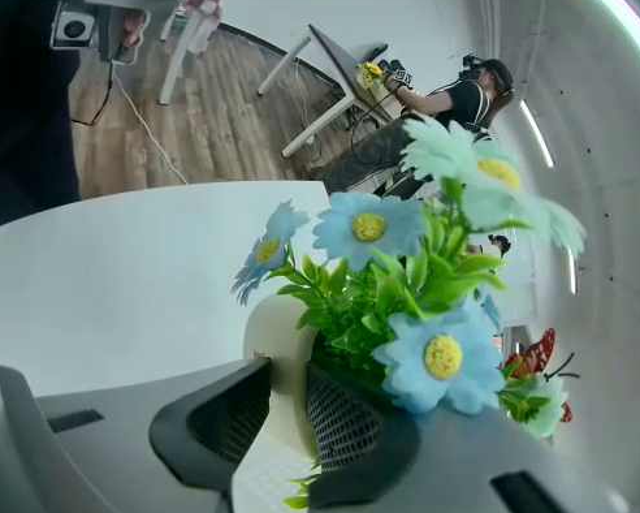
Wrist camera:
The estimated depth of pixel <184, 138> from the camera is 892 millimeters.
The range from the camera to pixel <167, 340> is 173 millimeters.
Of pixel <260, 115> and pixel <295, 132>, the more distant from the viewpoint is pixel <295, 132>.
The Euclidean distance from pixel <172, 272> to pixel <229, 166> measures 1139 millimeters.
As for pixel <229, 166> and pixel <172, 272>, the farther away is pixel <229, 166>.
Along the camera's viewing axis, pixel <233, 123> is 1182 millimeters out.
The straight-line distance between pixel <184, 138> and pixel <167, 340> is 1248 millimeters.
